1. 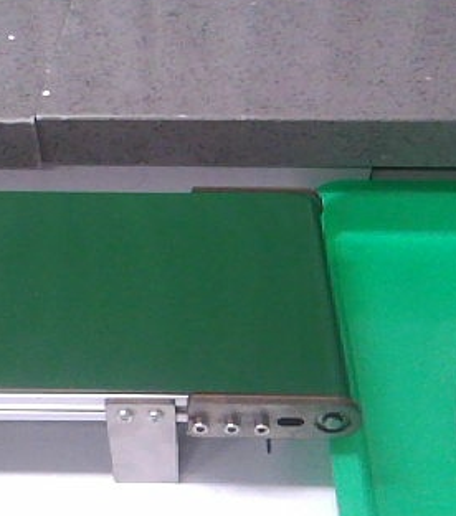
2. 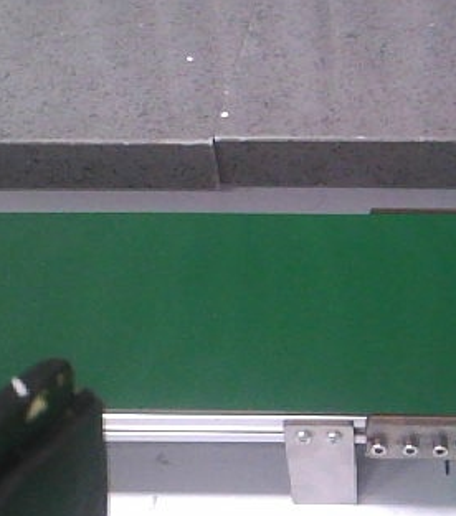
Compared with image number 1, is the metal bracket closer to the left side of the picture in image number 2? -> no
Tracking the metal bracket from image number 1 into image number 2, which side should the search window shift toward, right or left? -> right
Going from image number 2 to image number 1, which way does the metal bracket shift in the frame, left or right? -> left
